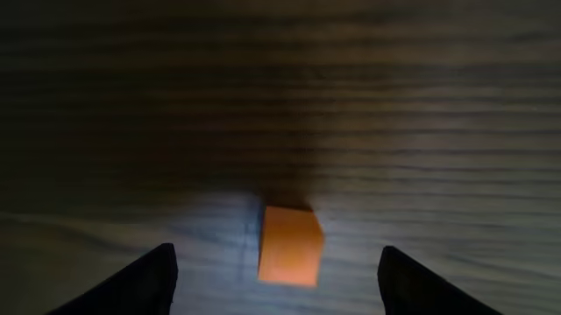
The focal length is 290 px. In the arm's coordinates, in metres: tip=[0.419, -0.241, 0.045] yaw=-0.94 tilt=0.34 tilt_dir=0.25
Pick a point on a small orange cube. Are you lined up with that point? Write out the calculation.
Small orange cube: pixel (291, 233)
Going straight down, the gripper lands at: (270, 229)
Error right in the image ≈ 0.009 m
Error up in the image ≈ -0.001 m
Image right, in the arm's axes = (cos(yaw), sin(yaw)) = (cos(-0.94), sin(-0.94)) = (0.590, -0.808)
Image up, in the arm's axes = (-sin(yaw), cos(yaw)) = (0.808, 0.590)
Move = error right × image right + error up × image up = 0.009 × (0.590, -0.808) + (-0.001) × (0.808, 0.590) = (0.005, -0.008) m
Target = tip + move = (0.419, -0.241) + (0.005, -0.008) = (0.424, -0.249) m
Distance to move = √(0.005² + (-0.008)²) = 0.009 m
Lined up (within 0.02 m)? 0.009 < 0.02, so yes
